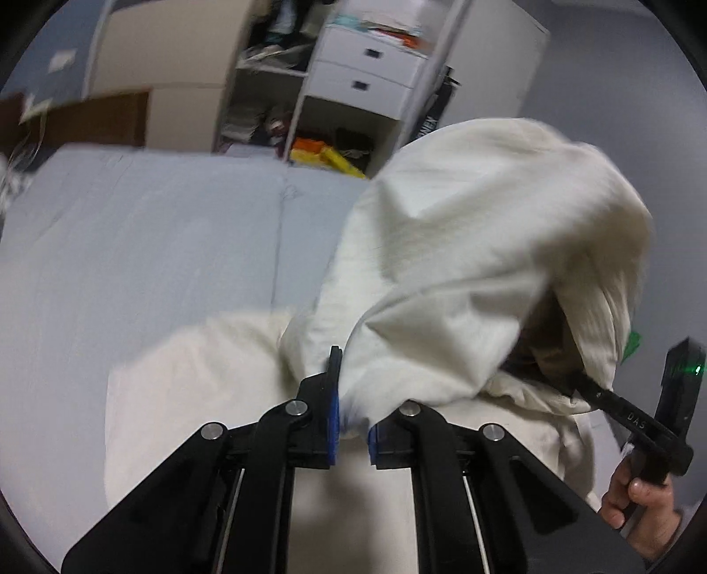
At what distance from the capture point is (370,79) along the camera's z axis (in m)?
1.012

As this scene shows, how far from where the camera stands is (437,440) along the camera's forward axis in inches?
2.42

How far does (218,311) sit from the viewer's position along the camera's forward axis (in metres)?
0.294

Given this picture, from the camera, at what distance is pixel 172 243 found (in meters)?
0.347

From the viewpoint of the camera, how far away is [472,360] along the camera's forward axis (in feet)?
0.346

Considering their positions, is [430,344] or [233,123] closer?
[430,344]

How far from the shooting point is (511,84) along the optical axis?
1343 mm

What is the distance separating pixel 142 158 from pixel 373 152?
130.4cm

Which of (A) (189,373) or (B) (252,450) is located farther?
(A) (189,373)

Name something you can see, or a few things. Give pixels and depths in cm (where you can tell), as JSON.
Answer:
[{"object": "cream garment", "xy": [477, 247]}, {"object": "bed", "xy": [155, 230], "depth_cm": 35.4}]

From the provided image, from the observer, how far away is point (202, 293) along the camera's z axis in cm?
30.4

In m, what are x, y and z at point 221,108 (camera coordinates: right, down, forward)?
(-0.619, -0.845, 0.958)

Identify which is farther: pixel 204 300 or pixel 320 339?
pixel 204 300

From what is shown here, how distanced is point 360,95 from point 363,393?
1.368 meters

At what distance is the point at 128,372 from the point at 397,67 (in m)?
1.444

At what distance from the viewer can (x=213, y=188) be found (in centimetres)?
49.8

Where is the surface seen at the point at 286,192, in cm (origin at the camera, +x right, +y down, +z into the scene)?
(-15.1, -21.5, 56.7)

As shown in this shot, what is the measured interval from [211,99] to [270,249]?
1070mm
